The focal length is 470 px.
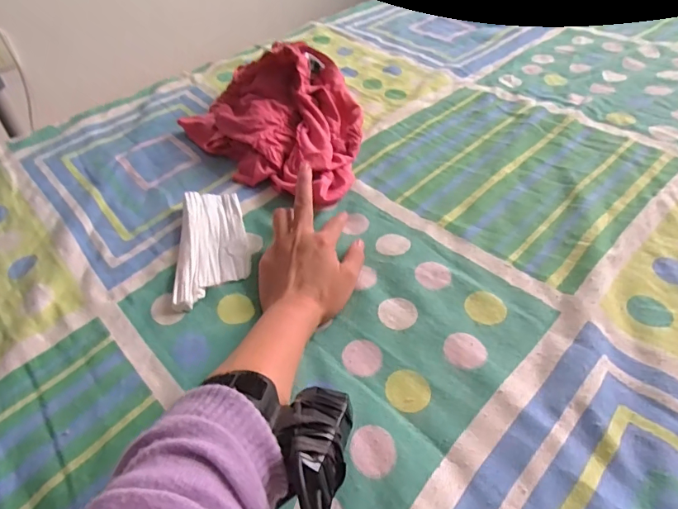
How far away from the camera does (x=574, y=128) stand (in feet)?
2.055

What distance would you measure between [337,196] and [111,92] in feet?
3.544

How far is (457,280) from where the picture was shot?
447 mm

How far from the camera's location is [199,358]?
0.396 m

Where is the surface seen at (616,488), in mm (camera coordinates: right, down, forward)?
(181, 153, 311)

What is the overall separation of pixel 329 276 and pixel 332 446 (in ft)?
0.577

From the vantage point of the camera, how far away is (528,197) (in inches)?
20.77

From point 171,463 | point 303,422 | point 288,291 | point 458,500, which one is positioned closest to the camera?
point 171,463

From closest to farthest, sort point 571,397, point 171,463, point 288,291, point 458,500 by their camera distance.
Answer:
point 171,463 < point 458,500 < point 571,397 < point 288,291

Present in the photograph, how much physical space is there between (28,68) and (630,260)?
1.262m

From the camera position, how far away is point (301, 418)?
0.279m

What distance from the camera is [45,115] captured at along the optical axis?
1.141 meters

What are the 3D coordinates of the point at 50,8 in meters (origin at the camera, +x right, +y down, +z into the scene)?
(-0.676, -0.576, 1.082)

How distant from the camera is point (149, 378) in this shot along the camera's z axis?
1.261ft

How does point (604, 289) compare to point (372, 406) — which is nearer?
point (372, 406)

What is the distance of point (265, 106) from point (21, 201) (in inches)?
12.79

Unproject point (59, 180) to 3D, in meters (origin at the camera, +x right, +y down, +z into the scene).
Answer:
(-0.359, -0.095, 0.594)

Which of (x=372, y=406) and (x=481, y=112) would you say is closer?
(x=372, y=406)

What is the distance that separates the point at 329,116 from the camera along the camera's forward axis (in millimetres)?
617

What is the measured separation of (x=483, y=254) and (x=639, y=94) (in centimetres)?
42.1

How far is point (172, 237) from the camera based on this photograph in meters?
0.507

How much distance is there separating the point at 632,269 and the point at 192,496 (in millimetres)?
423

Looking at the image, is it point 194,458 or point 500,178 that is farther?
point 500,178
